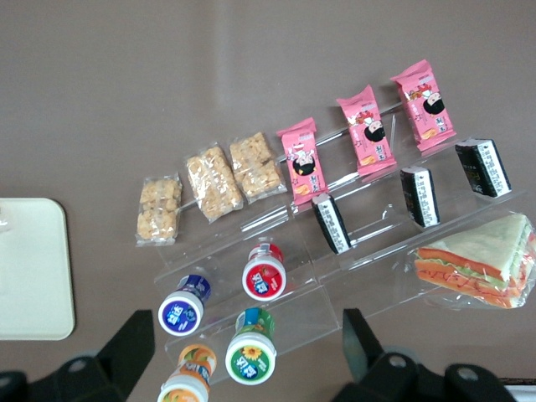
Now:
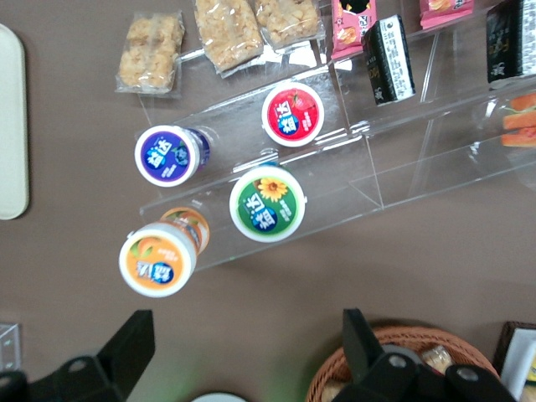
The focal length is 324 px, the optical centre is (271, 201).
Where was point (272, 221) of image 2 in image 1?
[254, 372]
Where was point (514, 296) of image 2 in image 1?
[474, 357]
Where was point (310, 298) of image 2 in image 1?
[305, 375]
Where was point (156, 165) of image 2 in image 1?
[173, 323]
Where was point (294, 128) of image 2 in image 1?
[266, 289]
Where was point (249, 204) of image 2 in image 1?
[238, 363]
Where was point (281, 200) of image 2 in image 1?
[259, 359]
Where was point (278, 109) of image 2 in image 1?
[253, 278]
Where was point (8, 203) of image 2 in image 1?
[60, 327]
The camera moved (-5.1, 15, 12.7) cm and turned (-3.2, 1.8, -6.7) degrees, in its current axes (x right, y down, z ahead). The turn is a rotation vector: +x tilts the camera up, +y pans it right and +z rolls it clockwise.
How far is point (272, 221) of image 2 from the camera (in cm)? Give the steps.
Same point in image 1: (254, 372)
Lens distortion: small
Without the rotation = (254, 372) rotated by (3.2, -1.8, 6.7) degrees = (226, 346)
Parallax in y = 346 - 221 = 125 px
Pixels from centre = 346 - 201 = 145 px
Depth = (focal length × move down - pixels from centre × move ahead) / parallax = (324 × 15 - 145 × 12.7) / 125 = (4860 - 1841.5) / 125 = 3018.5 / 125 = 24.1 cm
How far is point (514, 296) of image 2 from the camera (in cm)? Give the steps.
Same point in image 1: (474, 357)
Lens distortion: small
Without the rotation = (474, 357) rotated by (3.2, -1.8, 6.7) degrees = (438, 354)
Parallax in x = 438 - 514 = -76 px
Pixels from centre = 438 - 271 = 167 px
Depth = (focal length × move right - pixels from centre × move ahead) / parallax = (324 × (-5.1) - 167 × 12.7) / (-76) = (-1652.4 - 2120.9) / (-76) = -3773.3 / (-76) = 49.6 cm
